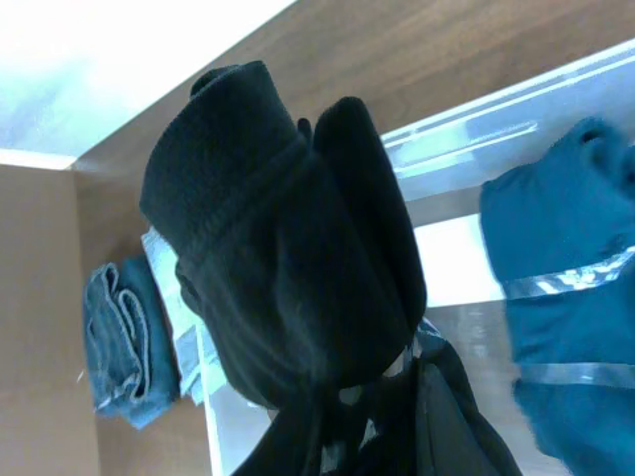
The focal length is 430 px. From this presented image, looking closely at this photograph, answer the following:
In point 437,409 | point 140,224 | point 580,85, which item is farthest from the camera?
point 140,224

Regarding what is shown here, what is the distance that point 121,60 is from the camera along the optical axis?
577 mm

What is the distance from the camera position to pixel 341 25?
43.9cm

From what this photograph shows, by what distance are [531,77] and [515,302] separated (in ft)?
0.568

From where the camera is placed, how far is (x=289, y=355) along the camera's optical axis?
0.087 meters

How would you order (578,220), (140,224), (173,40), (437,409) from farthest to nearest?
1. (140,224)
2. (173,40)
3. (578,220)
4. (437,409)

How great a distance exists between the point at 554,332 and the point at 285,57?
1.334 ft

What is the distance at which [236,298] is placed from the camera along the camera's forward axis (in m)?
0.087

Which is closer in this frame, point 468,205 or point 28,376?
point 468,205

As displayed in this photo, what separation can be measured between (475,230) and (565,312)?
0.113m

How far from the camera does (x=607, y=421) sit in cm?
22.9

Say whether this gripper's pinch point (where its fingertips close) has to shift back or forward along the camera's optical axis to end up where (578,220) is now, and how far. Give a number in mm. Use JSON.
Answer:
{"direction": "forward", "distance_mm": 125}

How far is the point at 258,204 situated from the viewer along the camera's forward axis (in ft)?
0.271

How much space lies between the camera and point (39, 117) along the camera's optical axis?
0.716 meters

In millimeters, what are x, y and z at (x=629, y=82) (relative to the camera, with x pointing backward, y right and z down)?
(-197, 152, -76)

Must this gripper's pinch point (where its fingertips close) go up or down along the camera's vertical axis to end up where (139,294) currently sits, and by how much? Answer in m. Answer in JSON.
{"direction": "down", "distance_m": 0.049}

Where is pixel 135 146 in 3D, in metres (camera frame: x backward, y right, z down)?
(-0.744, -0.305, -0.155)

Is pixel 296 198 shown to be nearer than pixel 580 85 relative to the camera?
Yes

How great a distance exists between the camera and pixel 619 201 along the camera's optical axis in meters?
0.204

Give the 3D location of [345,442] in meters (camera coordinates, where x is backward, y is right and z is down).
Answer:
(-0.075, 0.005, 0.036)

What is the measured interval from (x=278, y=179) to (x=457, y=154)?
0.208m

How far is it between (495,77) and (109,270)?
58.7 centimetres

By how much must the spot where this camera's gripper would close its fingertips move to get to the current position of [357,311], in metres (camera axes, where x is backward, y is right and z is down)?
(0.011, 0.001, -0.020)

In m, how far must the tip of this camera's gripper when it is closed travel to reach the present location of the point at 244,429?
0.318

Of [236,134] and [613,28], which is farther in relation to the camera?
[613,28]

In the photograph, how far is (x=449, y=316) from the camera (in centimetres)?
36.0
